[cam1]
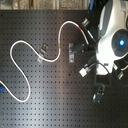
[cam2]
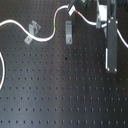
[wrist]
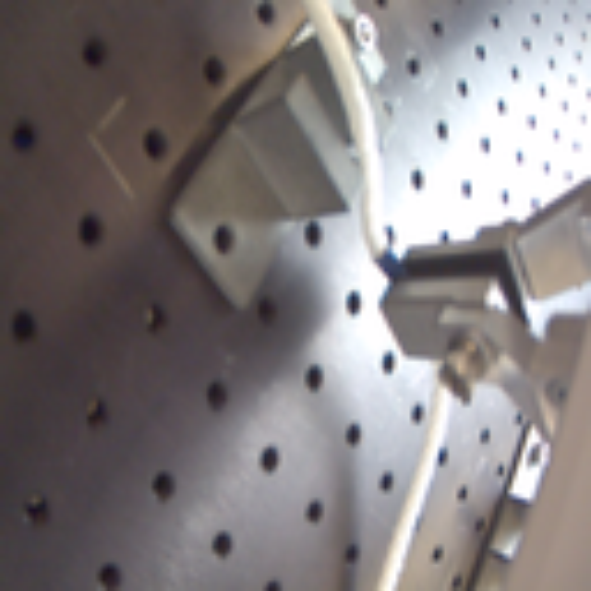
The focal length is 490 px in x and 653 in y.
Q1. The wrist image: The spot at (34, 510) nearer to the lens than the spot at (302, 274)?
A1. yes

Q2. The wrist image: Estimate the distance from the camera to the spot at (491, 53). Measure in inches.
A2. 8.5 in

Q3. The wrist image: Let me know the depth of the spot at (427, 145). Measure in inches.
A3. 7.3 in

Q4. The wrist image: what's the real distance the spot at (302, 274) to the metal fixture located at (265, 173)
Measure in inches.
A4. 1.1 in

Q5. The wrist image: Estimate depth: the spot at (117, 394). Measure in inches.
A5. 4.5 in

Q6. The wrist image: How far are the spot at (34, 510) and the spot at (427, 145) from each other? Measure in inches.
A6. 6.5 in

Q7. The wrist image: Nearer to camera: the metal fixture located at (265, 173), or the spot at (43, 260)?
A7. the spot at (43, 260)

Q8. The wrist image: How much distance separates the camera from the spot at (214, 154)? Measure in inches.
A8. 5.0 in

